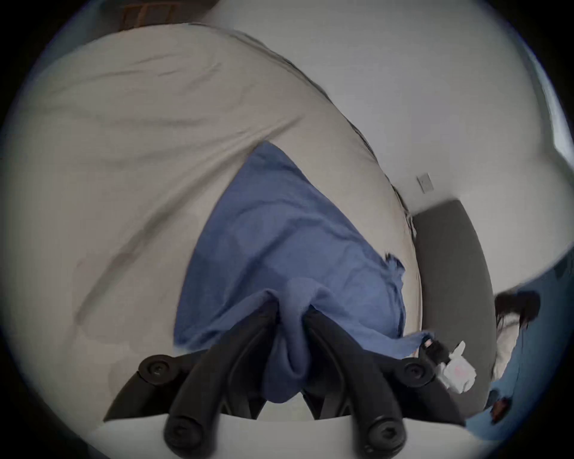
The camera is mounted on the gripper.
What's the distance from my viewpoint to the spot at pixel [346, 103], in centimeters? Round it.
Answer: Looks like 82 cm.
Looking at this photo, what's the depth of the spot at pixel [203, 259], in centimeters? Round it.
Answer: Estimated at 16 cm.
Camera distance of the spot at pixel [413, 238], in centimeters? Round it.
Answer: I'd say 107 cm.
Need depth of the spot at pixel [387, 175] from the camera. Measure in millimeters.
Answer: Looks like 1093 mm.
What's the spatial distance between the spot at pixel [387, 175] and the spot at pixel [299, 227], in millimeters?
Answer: Around 1175 mm.
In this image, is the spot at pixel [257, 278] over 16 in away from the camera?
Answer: no
